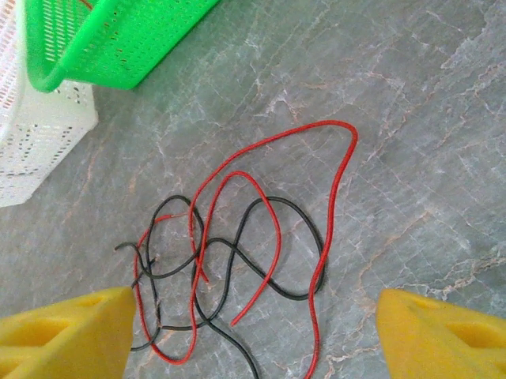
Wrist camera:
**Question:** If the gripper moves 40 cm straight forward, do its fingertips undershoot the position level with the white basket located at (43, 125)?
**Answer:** No.

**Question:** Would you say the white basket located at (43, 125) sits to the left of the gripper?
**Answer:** Yes.

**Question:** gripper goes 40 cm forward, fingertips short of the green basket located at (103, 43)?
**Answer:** No.

